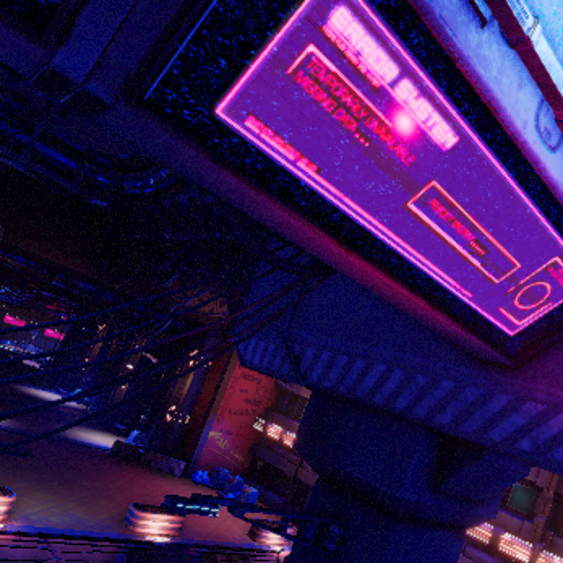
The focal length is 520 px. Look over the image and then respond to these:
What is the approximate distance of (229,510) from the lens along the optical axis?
22.9ft

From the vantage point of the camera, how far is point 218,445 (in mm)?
32703

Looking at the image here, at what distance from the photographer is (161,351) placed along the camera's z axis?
4061 centimetres

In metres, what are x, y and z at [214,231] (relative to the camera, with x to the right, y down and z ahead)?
(-2.21, -1.64, 19.44)

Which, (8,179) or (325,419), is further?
(8,179)

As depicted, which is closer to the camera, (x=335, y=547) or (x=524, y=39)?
(x=524, y=39)

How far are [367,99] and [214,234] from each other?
54.1ft

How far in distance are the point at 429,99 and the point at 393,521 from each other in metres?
6.37

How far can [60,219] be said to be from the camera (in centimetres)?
2939

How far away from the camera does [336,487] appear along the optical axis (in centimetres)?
859

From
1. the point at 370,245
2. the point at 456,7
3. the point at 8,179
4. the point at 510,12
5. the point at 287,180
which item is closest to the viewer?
the point at 510,12

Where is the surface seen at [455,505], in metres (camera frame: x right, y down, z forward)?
(2.85, 3.69, 7.82)

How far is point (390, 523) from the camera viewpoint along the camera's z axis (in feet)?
24.4

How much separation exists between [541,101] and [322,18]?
1.72 metres

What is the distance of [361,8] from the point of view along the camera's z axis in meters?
2.95

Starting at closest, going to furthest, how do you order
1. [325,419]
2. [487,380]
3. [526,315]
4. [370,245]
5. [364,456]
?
[370,245] < [526,315] < [487,380] < [364,456] < [325,419]

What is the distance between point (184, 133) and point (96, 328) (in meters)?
53.6

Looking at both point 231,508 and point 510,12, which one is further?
point 231,508

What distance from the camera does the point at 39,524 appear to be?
18.2 m

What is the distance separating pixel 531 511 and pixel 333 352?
16.7 metres

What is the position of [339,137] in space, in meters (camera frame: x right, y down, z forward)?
(0.40, -0.90, 3.45)

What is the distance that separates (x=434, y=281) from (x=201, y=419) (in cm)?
3033

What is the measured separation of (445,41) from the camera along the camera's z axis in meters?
3.00
